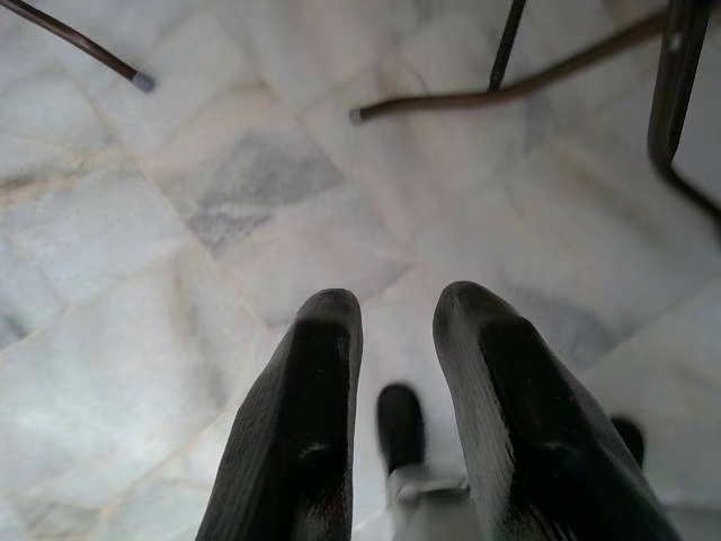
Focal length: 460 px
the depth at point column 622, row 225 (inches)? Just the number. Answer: 31.2
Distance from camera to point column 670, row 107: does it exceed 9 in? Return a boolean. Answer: True
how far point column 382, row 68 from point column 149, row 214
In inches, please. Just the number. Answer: 18.6
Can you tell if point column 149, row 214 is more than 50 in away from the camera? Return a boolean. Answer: False
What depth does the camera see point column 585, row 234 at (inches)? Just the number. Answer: 30.5
